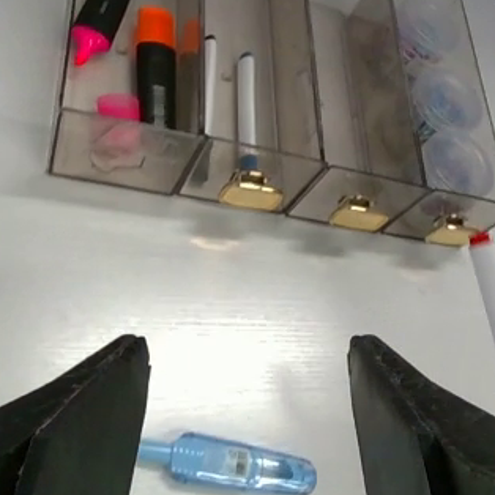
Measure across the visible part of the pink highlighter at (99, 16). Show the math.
Actual size ≈ 2.6 cm
Edge pixels: (80, 9), (118, 24)
Size in the image = √((118 − 80)² + (24 − 9)²) = 41 px
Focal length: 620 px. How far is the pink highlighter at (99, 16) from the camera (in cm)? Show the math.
Depth = focal length × actual size / size in the image = 620 × 2.6 / 41 = 39.3 cm
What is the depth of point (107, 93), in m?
0.389
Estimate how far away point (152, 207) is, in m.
0.391
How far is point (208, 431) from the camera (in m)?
0.349
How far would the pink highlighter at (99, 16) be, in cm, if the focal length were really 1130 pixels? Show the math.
Depth = focal length × actual size / size in the image = 1130 × 2.6 / 41 = 71.7 cm
